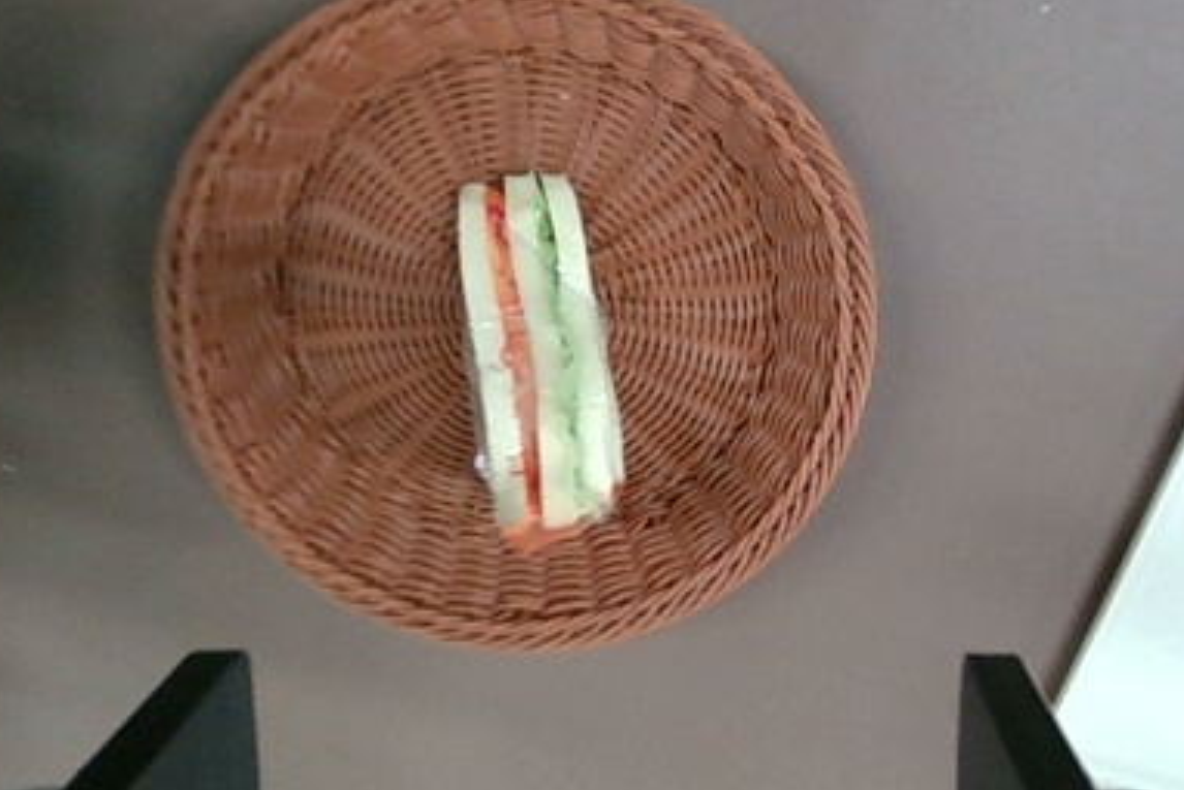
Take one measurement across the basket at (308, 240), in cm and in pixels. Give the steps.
Real span ≈ 29.2 cm
Edges: (159, 305), (875, 305)
Span in pixels = 875 - 159 = 716 px
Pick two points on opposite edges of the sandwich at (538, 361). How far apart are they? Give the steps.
Real span ≈ 5.2 cm
Edges: (472, 371), (607, 352)
Span in pixels = √((607 - 472)² + (371 - 352)²) = 136 px
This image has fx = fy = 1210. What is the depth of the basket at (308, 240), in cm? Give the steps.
Depth = focal length · real span / span in pixels = 1210 · 29.2 / 716 = 49.3 cm
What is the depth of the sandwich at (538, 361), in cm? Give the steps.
Depth = focal length · real span / span in pixels = 1210 · 5.2 / 136 = 46.3 cm
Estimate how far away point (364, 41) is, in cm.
47.3
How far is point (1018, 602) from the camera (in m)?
0.59
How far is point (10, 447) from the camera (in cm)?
55.7
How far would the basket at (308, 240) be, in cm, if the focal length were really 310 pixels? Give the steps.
Depth = focal length · real span / span in pixels = 310 · 29.2 / 716 = 12.6 cm
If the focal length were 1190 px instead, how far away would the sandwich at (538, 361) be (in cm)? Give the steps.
Depth = focal length · real span / span in pixels = 1190 · 5.2 / 136 = 45.5 cm
